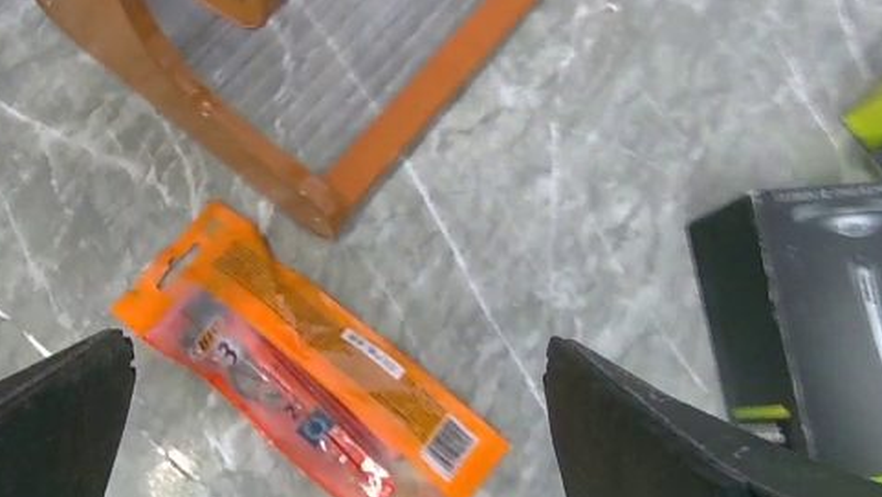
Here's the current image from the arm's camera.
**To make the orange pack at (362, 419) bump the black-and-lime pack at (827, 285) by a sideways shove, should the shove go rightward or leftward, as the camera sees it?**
Rightward

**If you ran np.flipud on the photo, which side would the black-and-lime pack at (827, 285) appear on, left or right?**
Right

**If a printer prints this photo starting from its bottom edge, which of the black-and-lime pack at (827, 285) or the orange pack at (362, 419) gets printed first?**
The orange pack

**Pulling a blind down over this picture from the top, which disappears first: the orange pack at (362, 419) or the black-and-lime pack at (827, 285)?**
The black-and-lime pack

